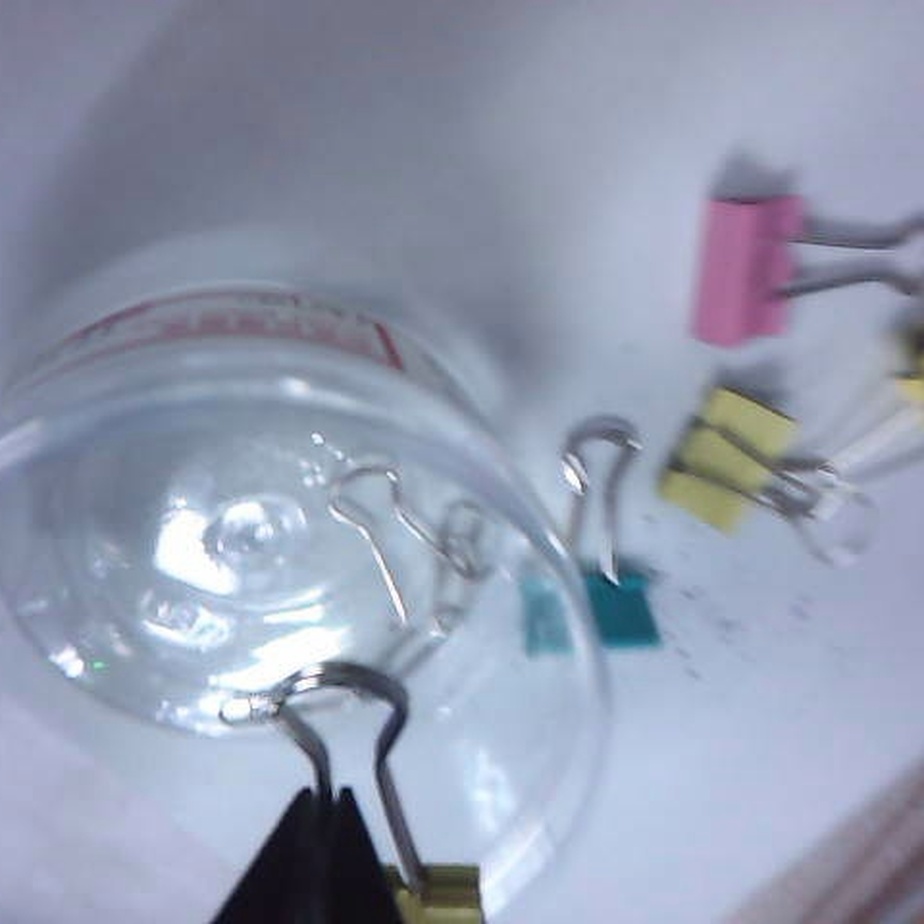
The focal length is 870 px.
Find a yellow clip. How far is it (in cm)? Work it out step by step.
Position in the image: (707, 453)
Edge pixels: (694, 515), (758, 403)
Span in the image = √((758 - 694)² + (515 - 403)²) = 129 px
True span ≈ 2.6 cm
Distance = focal length × true span / span in the image = 870 × 2.6 / 129 = 17.5 cm
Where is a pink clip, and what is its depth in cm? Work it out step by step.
Position in the image: (745, 260)
Edge pixels: (740, 341), (757, 200)
Span in the image = √((757 - 740)² + (341 - 200)²) = 142 px
True span ≈ 2.6 cm
Distance = focal length × true span / span in the image = 870 × 2.6 / 142 = 15.9 cm
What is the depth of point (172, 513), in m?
0.164
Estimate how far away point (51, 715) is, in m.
0.182
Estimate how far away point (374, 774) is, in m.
0.200
